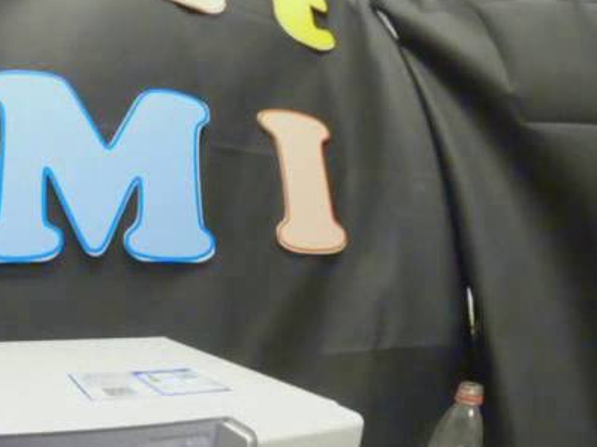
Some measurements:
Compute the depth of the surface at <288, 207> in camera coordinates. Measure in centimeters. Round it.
Its depth is about 89 centimeters.
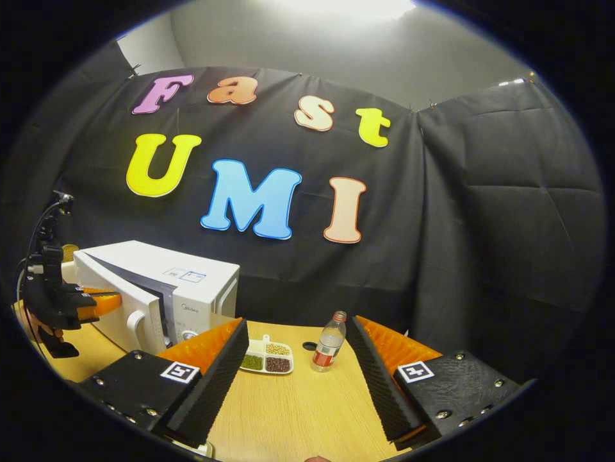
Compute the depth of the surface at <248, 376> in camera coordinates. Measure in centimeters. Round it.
Its depth is about 35 centimeters.
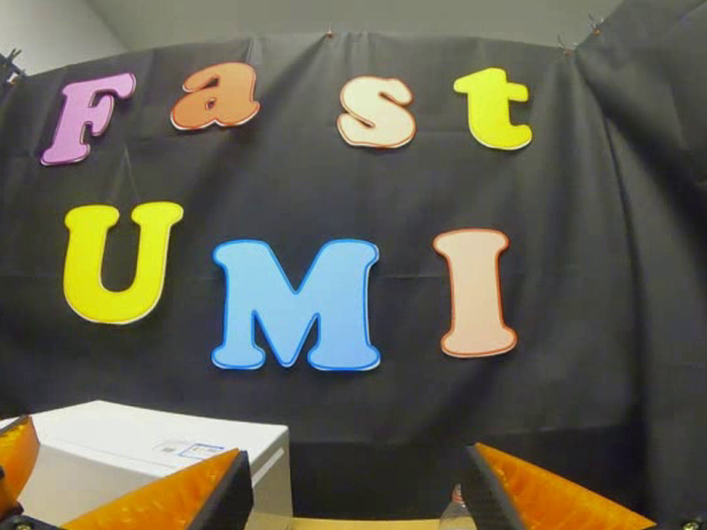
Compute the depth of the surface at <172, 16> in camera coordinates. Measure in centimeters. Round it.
Its depth is about 205 centimeters.
